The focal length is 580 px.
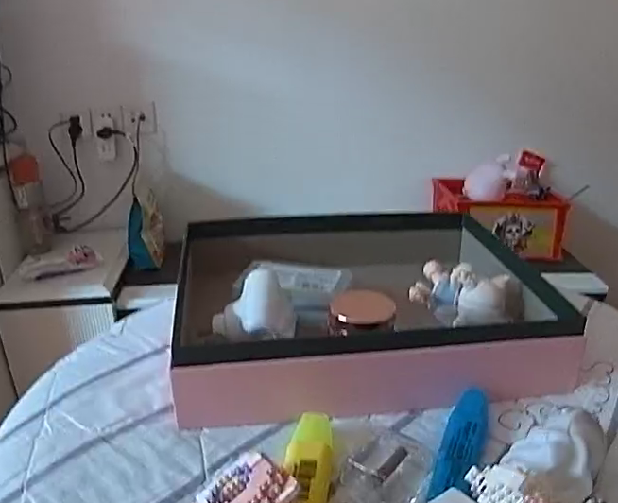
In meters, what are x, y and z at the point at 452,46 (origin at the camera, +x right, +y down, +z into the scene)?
(0.389, -0.557, 1.472)

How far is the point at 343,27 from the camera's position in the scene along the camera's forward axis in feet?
4.699

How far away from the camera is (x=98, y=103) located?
1419 millimetres

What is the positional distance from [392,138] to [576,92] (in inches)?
23.17

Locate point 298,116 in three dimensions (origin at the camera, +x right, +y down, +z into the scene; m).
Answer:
(-0.024, -0.353, 1.496)

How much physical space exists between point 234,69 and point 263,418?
4.061 feet

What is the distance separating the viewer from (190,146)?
1487 millimetres

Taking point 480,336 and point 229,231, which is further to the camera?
point 229,231

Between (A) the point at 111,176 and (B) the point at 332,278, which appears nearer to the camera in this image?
(B) the point at 332,278

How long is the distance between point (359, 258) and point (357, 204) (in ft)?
3.383

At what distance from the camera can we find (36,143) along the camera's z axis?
4.634 ft

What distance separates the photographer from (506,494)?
246 millimetres

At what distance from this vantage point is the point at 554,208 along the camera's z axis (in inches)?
55.85

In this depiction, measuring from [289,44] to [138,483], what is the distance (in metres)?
1.316

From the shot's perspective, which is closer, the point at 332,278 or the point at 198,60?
the point at 332,278

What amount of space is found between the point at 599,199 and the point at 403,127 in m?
0.679

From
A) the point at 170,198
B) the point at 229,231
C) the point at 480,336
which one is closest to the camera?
the point at 480,336

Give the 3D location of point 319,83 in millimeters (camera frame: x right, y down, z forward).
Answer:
(34, -437, 1473)

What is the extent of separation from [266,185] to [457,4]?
0.724 metres

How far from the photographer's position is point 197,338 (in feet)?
1.317

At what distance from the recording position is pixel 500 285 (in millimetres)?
450

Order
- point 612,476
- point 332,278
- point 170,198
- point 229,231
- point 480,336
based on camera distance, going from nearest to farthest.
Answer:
point 612,476
point 480,336
point 332,278
point 229,231
point 170,198

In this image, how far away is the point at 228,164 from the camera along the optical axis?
1.516 m
